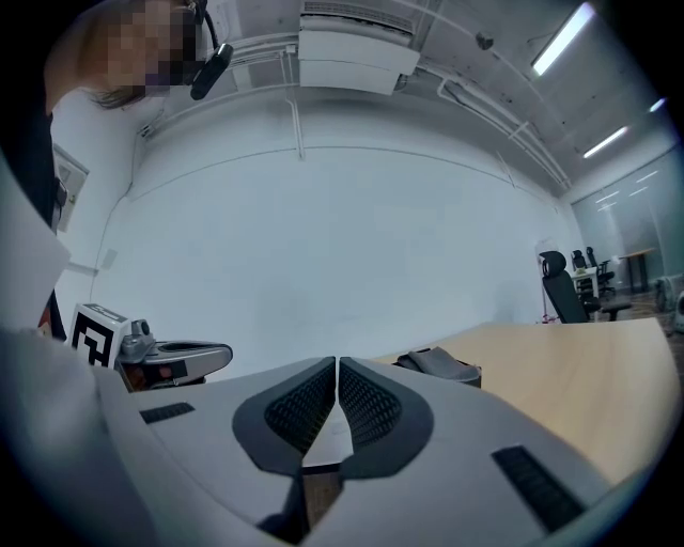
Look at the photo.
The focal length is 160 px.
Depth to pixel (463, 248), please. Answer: 0.94 metres.
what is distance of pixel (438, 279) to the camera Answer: 0.88 metres.
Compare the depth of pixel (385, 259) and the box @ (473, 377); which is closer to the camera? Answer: The box @ (473, 377).
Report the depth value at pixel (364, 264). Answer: 0.83 metres.
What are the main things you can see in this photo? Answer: Gripper jaws, table, office chairs, person, white wall, ceiling lights, black-and-white marker
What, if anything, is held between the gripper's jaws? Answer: The gripper doesn't appear to be holding anything.
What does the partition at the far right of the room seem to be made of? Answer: Clear glass
